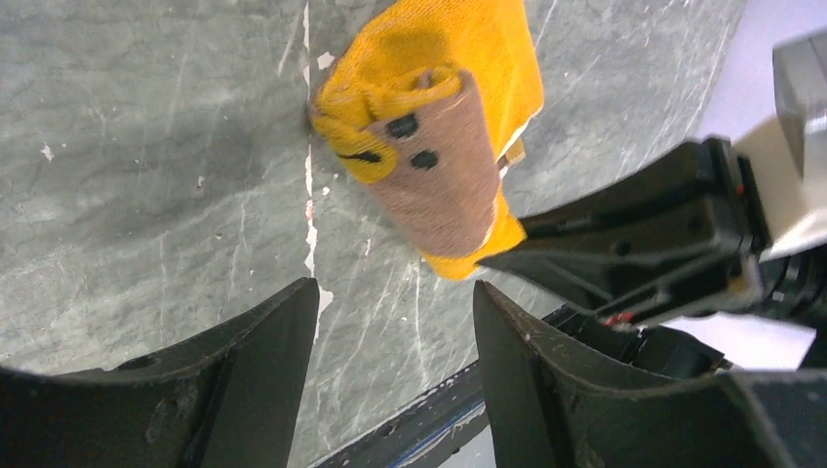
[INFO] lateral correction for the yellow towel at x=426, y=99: Right.
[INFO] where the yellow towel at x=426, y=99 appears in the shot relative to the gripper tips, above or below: Above.
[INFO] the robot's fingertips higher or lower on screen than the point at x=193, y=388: Higher.
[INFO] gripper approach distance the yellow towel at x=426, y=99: 5.8 centimetres.
